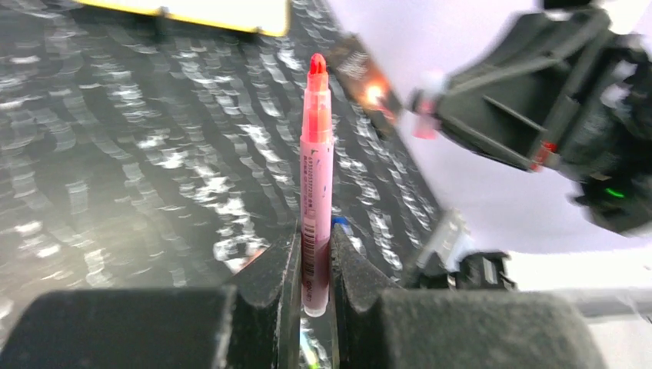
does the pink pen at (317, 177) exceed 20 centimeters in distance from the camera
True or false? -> False.
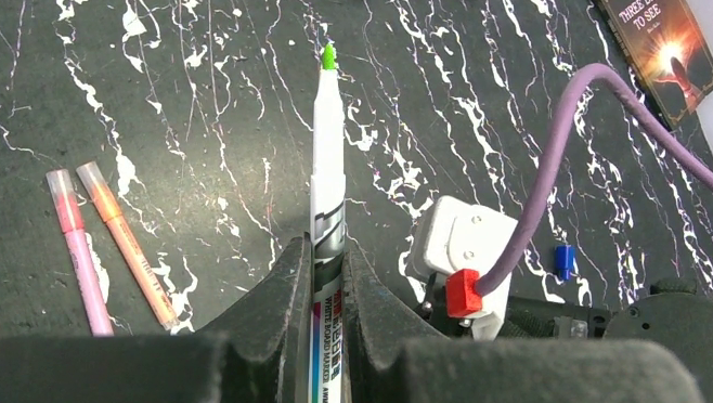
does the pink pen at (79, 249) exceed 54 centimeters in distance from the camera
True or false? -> False.
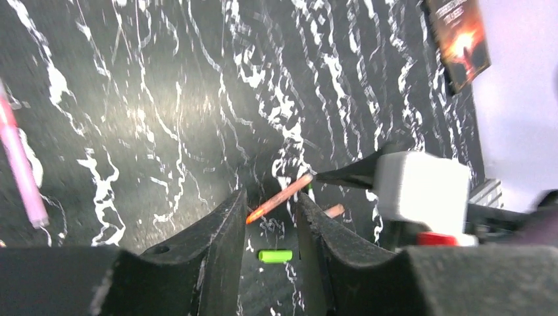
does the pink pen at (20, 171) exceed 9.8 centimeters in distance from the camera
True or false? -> True.
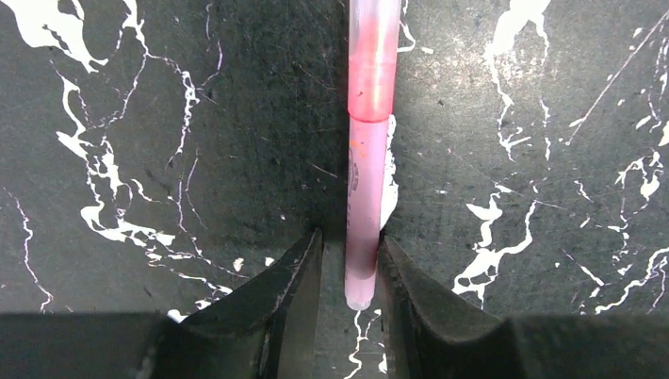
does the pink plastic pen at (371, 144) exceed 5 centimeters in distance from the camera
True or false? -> True.
